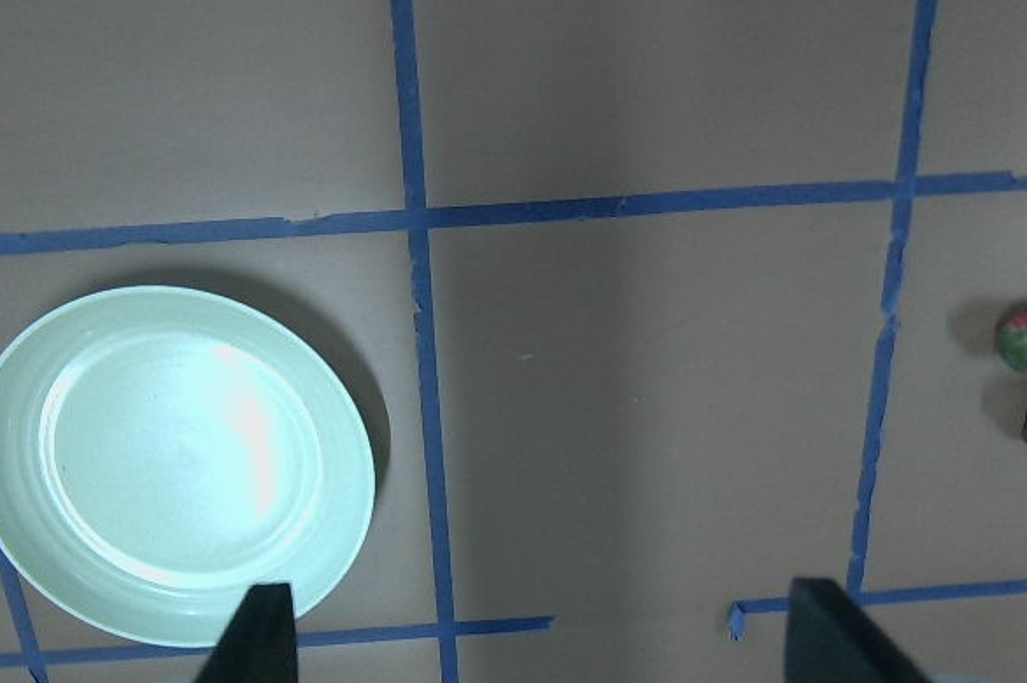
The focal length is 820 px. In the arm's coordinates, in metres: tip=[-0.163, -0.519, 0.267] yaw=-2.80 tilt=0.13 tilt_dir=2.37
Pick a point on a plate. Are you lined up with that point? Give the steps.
Plate: pixel (172, 457)
Going straight down, the gripper lands at: (483, 313)
Offset right in the image ≈ -0.162 m
Offset up in the image ≈ -0.070 m
Image right, in the arm's axes = (cos(yaw), sin(yaw)) = (cos(-2.80), sin(-2.80)) = (-0.942, -0.335)
Image up, in the arm's axes = (-sin(yaw), cos(yaw)) = (0.335, -0.942)
Move = offset right * image right + offset up * image up = -0.162 * (-0.942, -0.335) + (-0.070) * (0.335, -0.942) = (0.129, 0.120) m
Target = tip + move = (-0.163, -0.519) + (0.129, 0.120) = (-0.034, -0.399) m
Length of the move = sqrt(0.129^2 + 0.120^2) = 0.176 m
Lined up (within 0.02 m)? 0.176 >= 0.02, so no
